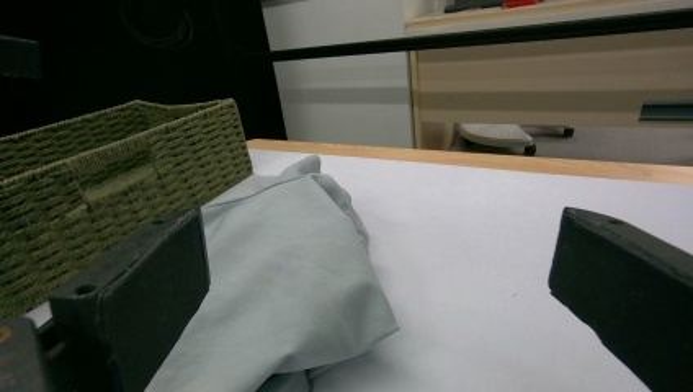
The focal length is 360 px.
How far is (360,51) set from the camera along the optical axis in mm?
1264

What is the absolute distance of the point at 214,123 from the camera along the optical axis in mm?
487

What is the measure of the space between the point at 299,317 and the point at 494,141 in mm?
1835

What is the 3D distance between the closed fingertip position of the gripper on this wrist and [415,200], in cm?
31.2

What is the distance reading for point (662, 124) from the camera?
115.0 centimetres

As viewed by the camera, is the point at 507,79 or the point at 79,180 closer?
the point at 79,180

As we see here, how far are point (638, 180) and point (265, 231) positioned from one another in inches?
16.81

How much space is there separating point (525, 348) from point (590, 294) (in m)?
0.172

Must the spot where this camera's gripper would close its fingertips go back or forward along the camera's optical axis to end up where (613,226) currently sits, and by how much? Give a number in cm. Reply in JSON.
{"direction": "back", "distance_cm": 3.2}

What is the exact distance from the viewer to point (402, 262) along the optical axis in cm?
32.0

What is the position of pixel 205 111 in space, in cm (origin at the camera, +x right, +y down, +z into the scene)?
(-18.8, -11.2, 47.3)

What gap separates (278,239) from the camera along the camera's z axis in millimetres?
241

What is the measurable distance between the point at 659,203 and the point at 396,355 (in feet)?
1.006

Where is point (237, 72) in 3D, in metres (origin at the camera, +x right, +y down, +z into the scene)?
(-0.512, -0.584, 1.680)

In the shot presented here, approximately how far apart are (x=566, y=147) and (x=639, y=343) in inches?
79.03

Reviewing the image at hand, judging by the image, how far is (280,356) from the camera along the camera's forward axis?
178 millimetres

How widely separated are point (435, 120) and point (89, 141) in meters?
1.363

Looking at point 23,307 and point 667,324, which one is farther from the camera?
point 23,307

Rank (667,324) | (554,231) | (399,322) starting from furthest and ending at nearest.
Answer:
(554,231) → (399,322) → (667,324)

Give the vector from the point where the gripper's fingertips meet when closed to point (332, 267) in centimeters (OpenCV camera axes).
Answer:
(-1.7, 3.7, 10.6)

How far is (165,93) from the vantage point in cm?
153.5

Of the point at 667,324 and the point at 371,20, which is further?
the point at 371,20

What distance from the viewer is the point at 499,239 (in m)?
0.329

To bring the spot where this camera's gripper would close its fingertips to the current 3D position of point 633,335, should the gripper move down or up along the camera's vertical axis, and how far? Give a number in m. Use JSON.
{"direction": "down", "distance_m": 0.022}

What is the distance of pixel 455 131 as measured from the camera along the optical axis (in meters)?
2.112

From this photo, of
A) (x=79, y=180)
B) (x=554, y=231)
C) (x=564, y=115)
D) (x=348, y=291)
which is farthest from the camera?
(x=564, y=115)

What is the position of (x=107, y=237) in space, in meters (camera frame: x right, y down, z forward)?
(-0.262, 0.046, 0.388)
